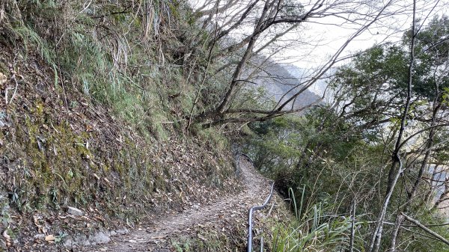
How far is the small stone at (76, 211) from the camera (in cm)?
259.4
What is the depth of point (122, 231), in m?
2.96
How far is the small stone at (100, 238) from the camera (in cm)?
262.3
